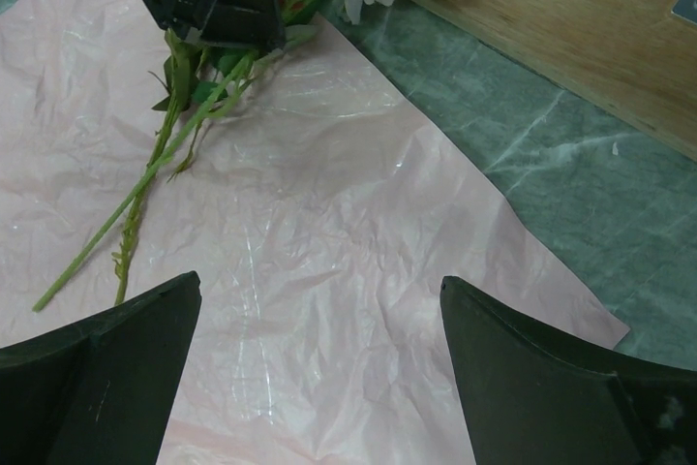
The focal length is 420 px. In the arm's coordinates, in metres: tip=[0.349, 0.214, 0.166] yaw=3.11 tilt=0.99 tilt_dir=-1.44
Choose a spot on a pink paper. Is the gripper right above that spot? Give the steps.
Pink paper: pixel (330, 207)
Where the gripper would land: (377, 278)
Error right in the picture ≈ -0.033 m
Error up in the picture ≈ 0.050 m
Picture right, in the arm's axes = (cos(yaw), sin(yaw)) = (cos(3.11), sin(3.11)) = (-1.000, 0.032)
Picture up, in the arm's axes = (-sin(yaw), cos(yaw)) = (-0.032, -1.000)
Move = error right × picture right + error up × picture up = -0.033 × (-1.000, 0.032) + 0.050 × (-0.032, -1.000) = (0.031, -0.051) m
Target = tip + move = (0.349, 0.214) + (0.031, -0.051) = (0.380, 0.163) m
Length of the move = √(0.031² + (-0.051)²) = 0.060 m
Lined up (within 0.02 m)? 0.060 ≥ 0.02, so no
